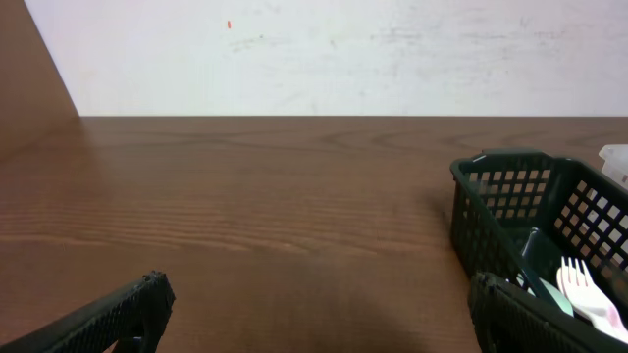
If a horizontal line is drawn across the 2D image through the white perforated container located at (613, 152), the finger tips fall below it.
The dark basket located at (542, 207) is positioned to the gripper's right.
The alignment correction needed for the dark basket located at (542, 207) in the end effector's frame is 23.1 centimeters right and 9.8 centimeters down.
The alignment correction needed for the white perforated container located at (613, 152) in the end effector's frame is 28.9 centimeters right and 4.1 centimeters down.
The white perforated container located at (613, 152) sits 36.3 centimeters from the gripper's fingertips.
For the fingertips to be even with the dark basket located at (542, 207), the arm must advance 20.6 centimeters.
